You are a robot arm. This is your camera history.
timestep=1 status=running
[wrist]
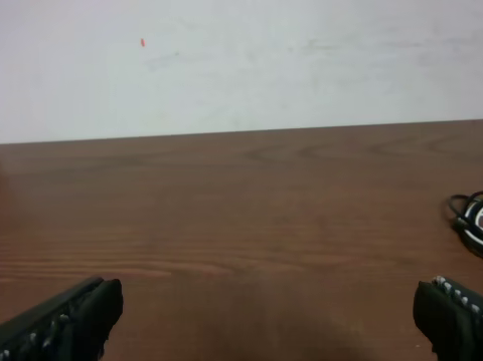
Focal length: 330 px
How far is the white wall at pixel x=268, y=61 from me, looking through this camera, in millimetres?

552mm.

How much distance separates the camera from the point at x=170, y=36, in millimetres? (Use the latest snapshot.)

546mm.

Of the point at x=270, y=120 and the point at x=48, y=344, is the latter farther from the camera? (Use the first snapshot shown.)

No.

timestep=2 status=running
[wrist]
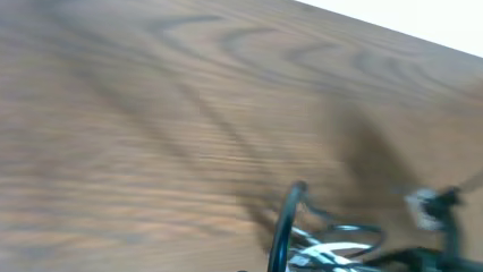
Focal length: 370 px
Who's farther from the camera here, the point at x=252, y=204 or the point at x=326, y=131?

The point at x=326, y=131.

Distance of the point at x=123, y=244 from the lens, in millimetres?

364mm.

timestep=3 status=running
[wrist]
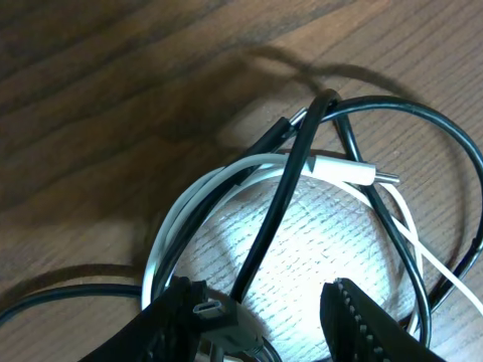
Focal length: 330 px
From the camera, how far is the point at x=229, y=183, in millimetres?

110mm.

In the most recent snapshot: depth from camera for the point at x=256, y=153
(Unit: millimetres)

112mm.

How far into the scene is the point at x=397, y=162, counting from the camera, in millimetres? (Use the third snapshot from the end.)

469mm.

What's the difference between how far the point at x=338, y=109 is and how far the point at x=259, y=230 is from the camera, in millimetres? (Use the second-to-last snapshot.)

124mm.

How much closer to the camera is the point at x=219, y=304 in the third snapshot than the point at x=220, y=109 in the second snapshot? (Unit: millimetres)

380mm.

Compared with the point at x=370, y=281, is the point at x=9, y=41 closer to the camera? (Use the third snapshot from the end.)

No.

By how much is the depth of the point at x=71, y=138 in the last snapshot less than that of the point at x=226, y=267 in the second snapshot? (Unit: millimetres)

284mm.

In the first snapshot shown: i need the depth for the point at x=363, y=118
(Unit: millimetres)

590mm.

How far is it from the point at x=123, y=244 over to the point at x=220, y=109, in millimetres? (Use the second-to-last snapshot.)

193mm.

